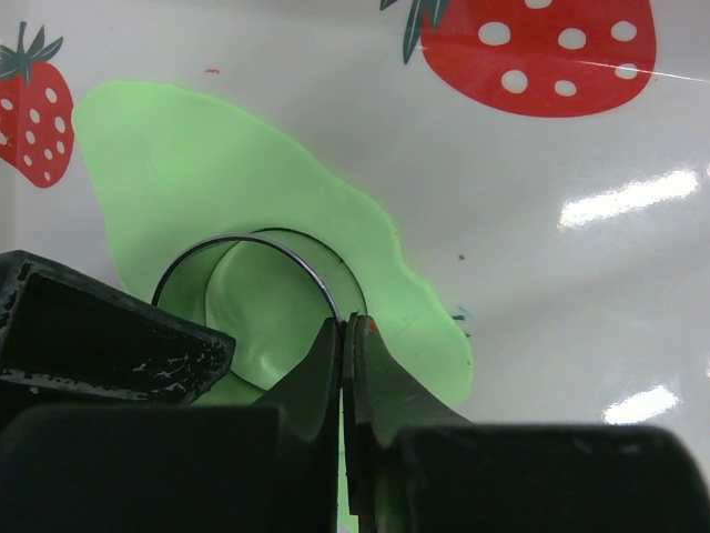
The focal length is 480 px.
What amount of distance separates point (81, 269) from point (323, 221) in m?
0.116

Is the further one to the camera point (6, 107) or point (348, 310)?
point (6, 107)

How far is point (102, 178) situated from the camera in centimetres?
19.6

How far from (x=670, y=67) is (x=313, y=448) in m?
0.151

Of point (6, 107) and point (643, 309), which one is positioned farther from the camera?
point (6, 107)

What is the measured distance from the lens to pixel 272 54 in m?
0.168

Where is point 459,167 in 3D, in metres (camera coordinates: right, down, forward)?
(0.034, -0.032, 0.157)

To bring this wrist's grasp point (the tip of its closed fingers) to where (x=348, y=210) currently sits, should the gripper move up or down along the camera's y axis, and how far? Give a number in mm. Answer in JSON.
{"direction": "up", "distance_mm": 39}

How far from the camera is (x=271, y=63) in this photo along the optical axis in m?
0.168

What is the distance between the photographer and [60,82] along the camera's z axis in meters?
0.195

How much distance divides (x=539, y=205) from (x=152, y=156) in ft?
0.474

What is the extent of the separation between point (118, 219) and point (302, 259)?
85 mm

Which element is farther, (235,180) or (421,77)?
(235,180)

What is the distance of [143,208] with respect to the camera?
19.2cm

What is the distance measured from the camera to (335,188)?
0.552 feet

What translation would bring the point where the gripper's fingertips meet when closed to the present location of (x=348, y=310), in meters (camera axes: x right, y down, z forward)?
(-0.001, -0.004, 0.022)

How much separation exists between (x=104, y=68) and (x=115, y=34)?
0.014 metres

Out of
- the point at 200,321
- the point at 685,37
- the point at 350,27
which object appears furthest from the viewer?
the point at 200,321

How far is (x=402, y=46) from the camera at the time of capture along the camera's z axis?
0.155 meters

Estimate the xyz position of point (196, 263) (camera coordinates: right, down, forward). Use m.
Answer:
(-0.061, -0.001, 0.183)

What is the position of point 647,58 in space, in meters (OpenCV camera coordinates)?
(0.084, -0.060, 0.137)

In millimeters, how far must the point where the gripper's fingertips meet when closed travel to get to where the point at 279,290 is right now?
40

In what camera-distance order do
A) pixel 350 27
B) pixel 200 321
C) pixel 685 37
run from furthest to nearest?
1. pixel 200 321
2. pixel 350 27
3. pixel 685 37

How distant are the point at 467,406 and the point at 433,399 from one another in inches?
3.45

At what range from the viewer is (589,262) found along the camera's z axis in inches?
5.93

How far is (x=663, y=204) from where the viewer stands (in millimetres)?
142

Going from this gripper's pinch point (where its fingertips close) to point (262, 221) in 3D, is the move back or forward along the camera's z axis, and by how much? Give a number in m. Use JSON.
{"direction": "forward", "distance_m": 0.027}
